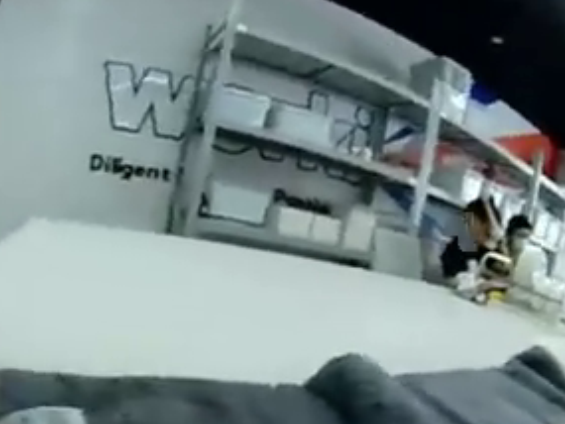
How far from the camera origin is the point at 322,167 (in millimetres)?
3202

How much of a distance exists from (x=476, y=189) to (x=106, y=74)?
2877 millimetres

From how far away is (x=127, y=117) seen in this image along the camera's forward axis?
2.558 m

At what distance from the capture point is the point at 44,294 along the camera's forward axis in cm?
41.3

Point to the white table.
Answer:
(133, 270)

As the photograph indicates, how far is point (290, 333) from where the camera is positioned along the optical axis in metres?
0.496

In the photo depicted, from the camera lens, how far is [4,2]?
2.023 meters

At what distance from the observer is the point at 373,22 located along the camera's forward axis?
130.57 inches

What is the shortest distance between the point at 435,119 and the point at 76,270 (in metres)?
2.769

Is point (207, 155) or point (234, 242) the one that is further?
point (234, 242)

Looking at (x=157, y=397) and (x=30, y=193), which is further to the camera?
(x=30, y=193)

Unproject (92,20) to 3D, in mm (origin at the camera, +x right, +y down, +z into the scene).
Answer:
(-1132, -1317, 2363)

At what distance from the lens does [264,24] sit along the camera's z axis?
2914 mm

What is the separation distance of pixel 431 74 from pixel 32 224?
3067 millimetres

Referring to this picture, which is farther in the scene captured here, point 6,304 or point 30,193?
point 30,193

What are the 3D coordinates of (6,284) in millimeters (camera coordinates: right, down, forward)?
(-320, 75, 411)

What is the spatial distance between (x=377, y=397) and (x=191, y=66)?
9.057 feet

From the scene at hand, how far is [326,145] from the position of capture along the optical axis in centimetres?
283.8
